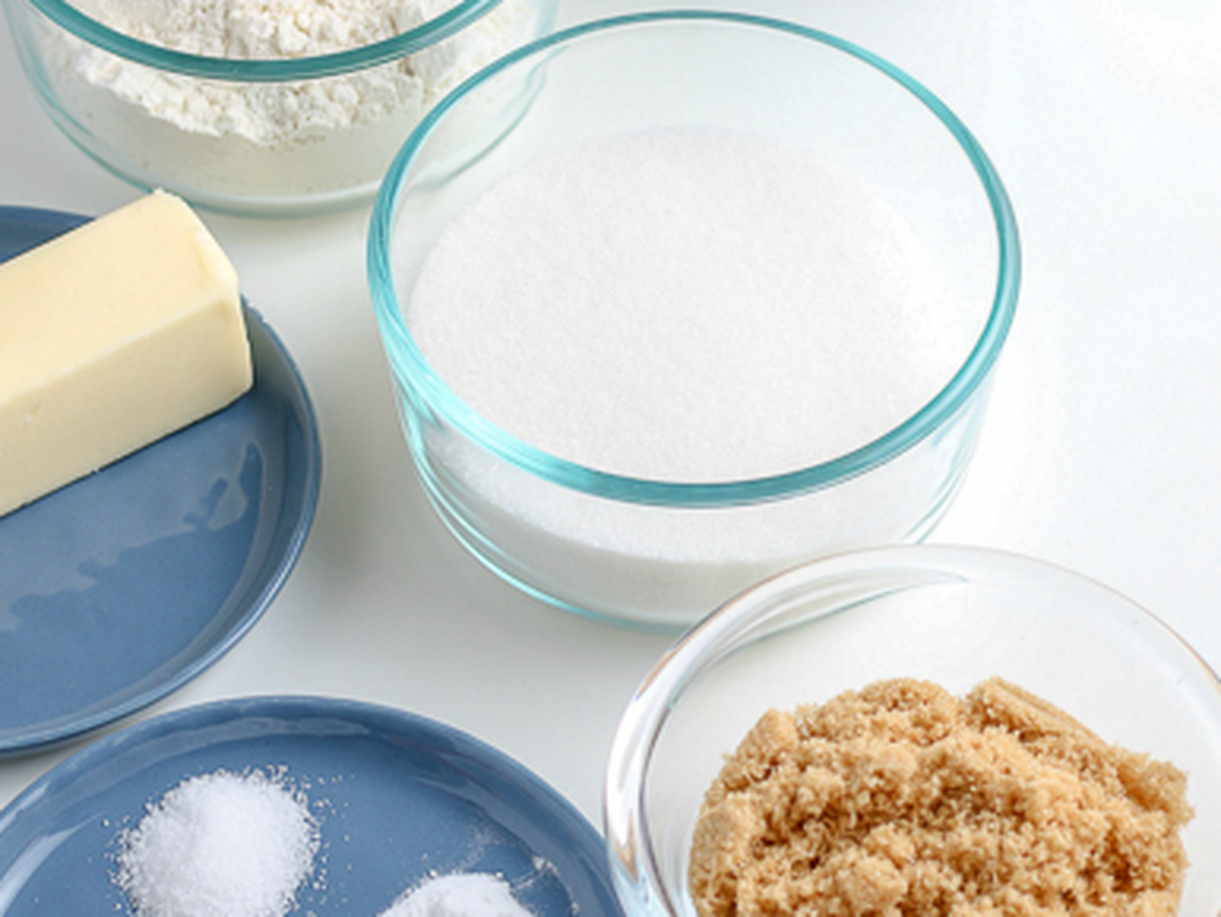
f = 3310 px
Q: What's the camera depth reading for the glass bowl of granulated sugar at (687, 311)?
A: Approx. 0.68 m.
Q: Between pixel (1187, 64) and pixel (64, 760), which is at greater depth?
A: Pixel (1187, 64).
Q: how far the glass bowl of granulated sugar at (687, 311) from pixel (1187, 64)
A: Approx. 0.15 m.
